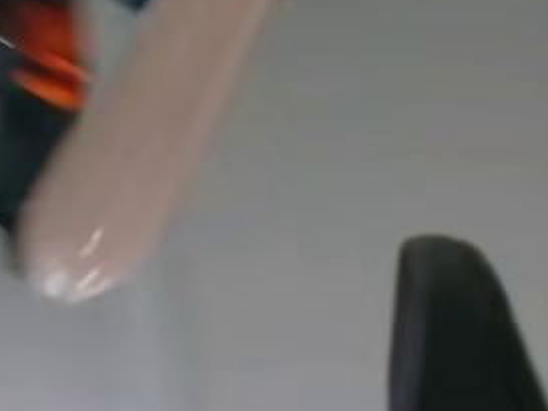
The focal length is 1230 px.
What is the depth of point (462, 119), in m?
1.143
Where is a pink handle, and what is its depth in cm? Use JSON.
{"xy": [113, 185], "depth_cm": 12.5}
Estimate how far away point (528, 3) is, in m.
1.127
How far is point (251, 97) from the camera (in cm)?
118.8
